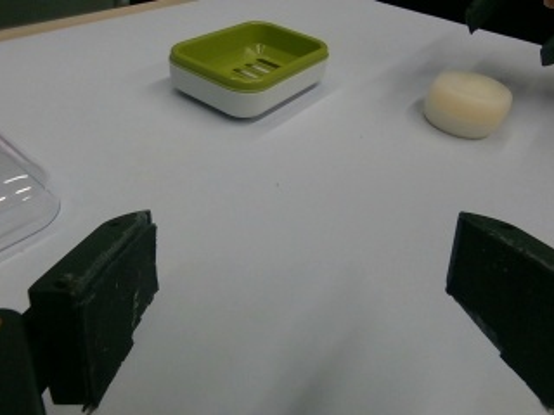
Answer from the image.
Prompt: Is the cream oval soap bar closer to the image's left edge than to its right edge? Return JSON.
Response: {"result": "no"}

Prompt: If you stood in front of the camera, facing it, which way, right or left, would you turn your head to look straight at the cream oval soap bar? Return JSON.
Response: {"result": "left"}

